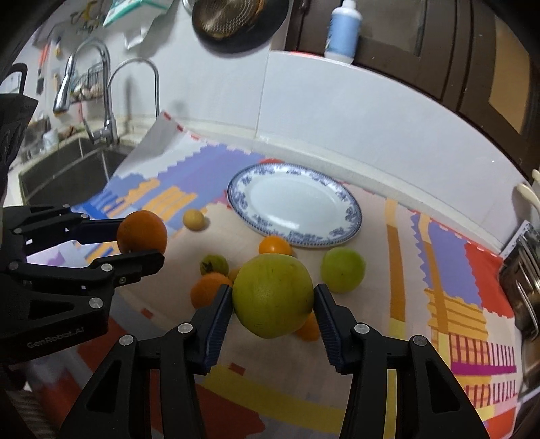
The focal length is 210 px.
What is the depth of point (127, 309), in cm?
16.0
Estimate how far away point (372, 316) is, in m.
0.200
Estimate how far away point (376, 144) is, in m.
0.342
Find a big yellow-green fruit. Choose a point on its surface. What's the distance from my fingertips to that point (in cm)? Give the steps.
Where the fingertips would meet: at (274, 289), depth ~ 12.9 cm
Big yellow-green fruit: at (272, 288), depth ~ 10.2 cm
Ahead = object depth - fingertip depth = 10.2 - 12.9 = -2.7 cm
Right of the fingertips ~ -0.1 cm
Down from the fingertips ~ -0.8 cm
Straight-line distance = sqrt(ahead**2 + right**2 + down**2) = sqrt((-2.7)**2 + (-0.1)**2 + (-0.8)**2) = 2.8 cm
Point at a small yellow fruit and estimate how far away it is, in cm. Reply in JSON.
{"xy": [194, 218], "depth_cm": 24.4}
